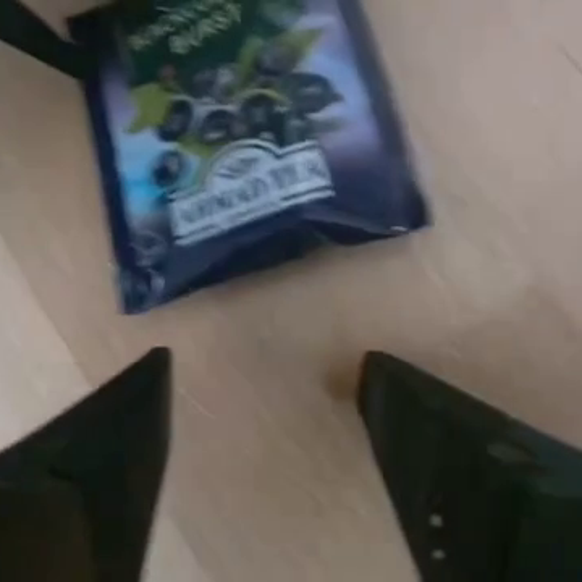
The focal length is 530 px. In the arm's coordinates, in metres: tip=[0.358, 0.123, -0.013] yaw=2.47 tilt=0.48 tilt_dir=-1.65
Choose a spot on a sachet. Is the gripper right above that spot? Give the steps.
Sachet: at (244, 147)
Going straight down, the gripper lands at: (279, 379)
Error right in the image ≈ -0.004 m
Error up in the image ≈ 0.045 m
Image right, in the arm's axes = (cos(yaw), sin(yaw)) = (cos(2.47), sin(2.47)) = (-0.783, 0.622)
Image up, in the arm's axes = (-sin(yaw), cos(yaw)) = (-0.622, -0.783)
Move = error right * image right + error up * image up = -0.004 * (-0.783, 0.622) + 0.045 * (-0.622, -0.783) = (-0.025, -0.038) m
New position = tip + move = (0.358, 0.123) + (-0.025, -0.038) = (0.333, 0.085) m
Length of the move = sqrt((-0.025)^2 + (-0.038)^2) = 0.045 m
Lined up (within 0.02 m)? 0.045 >= 0.02, so no
